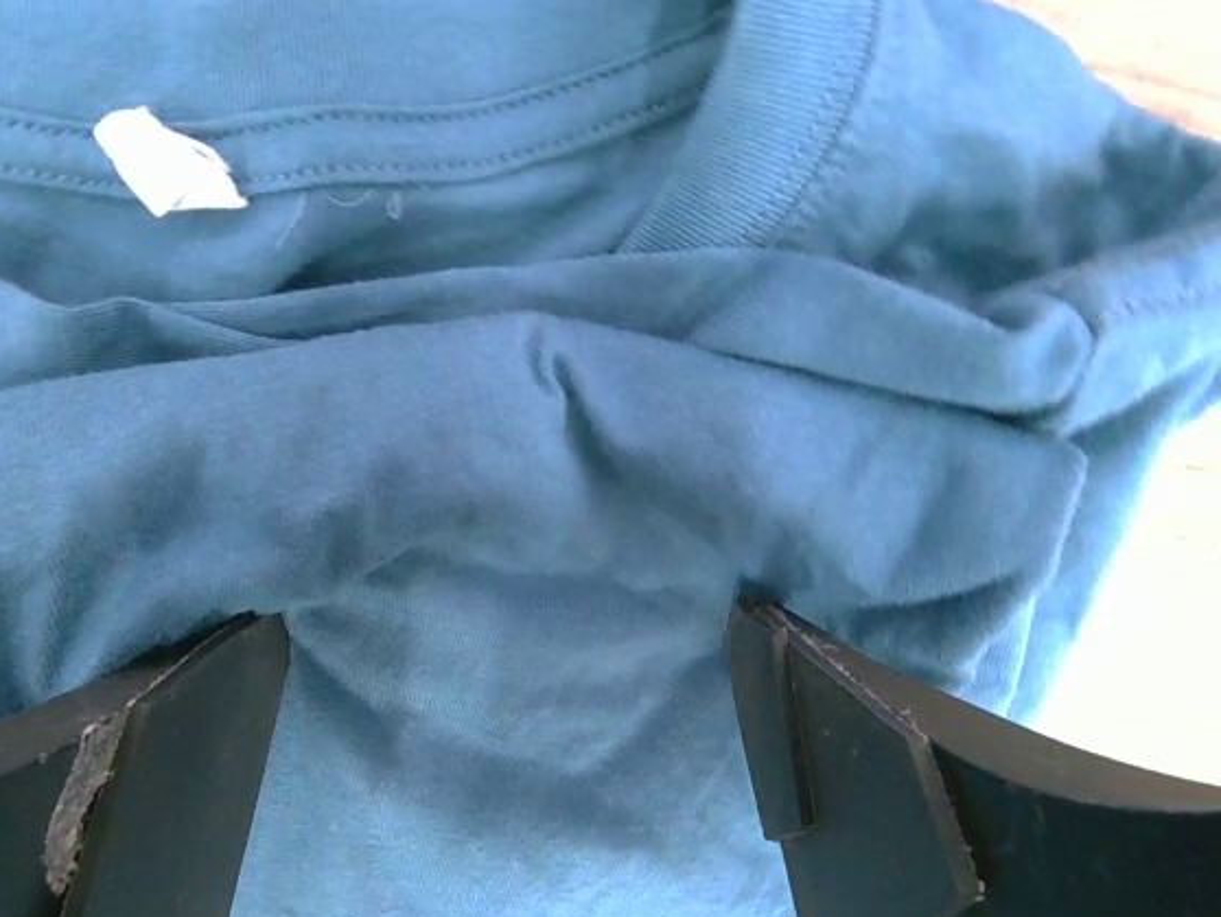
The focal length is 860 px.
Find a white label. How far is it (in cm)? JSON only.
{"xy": [173, 173], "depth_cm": 12.3}
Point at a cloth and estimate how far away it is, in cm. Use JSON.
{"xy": [611, 316], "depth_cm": 12.9}
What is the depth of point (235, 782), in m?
0.12
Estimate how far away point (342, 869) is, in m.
0.15
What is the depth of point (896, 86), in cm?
11.8
